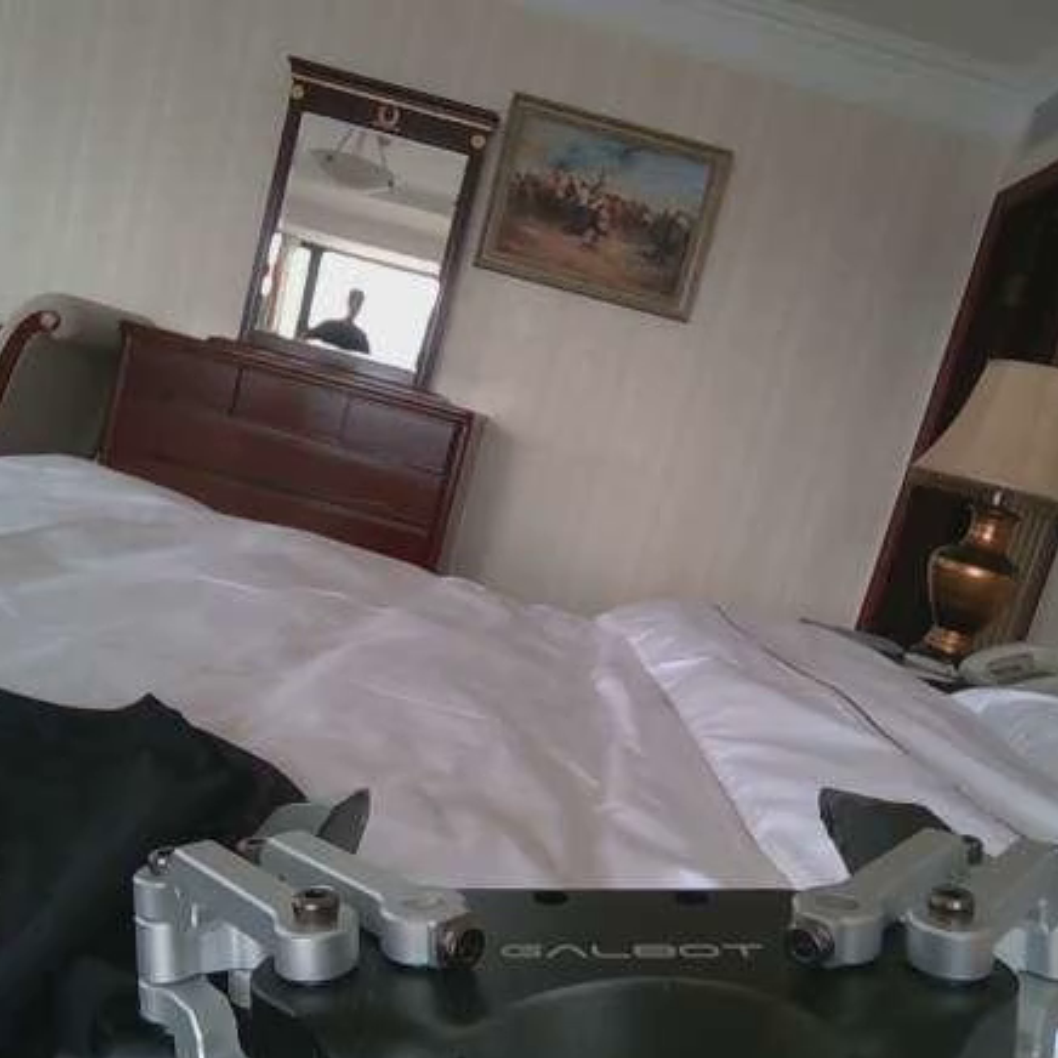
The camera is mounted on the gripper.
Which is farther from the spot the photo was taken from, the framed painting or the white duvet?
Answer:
The framed painting
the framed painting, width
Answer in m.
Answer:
Around 0.79 m
